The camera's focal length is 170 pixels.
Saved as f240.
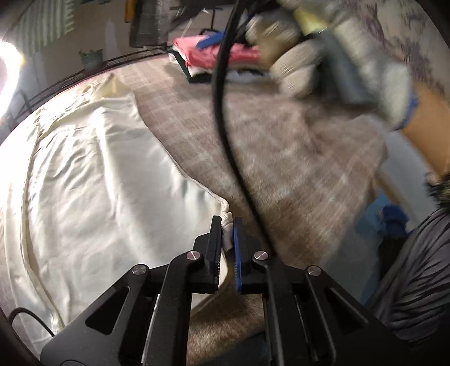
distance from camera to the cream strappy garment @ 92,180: 151mm
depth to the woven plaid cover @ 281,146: 224mm
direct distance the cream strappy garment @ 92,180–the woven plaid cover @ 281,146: 240mm
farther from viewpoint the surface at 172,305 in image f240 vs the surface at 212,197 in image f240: the surface at 212,197 in image f240
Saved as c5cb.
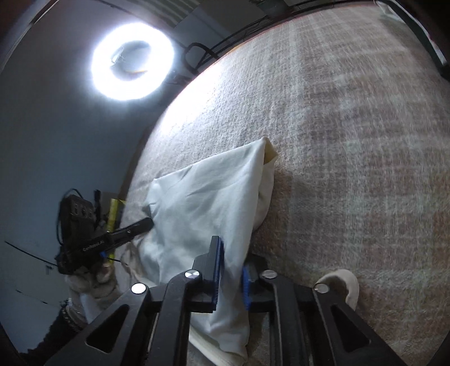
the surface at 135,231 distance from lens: 238mm
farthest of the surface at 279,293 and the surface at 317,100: the surface at 317,100
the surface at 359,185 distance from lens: 84mm
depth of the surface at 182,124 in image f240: 230mm
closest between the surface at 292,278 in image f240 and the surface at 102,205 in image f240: the surface at 292,278 in image f240
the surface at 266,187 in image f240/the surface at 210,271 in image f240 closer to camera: the surface at 210,271 in image f240
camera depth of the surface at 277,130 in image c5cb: 147mm
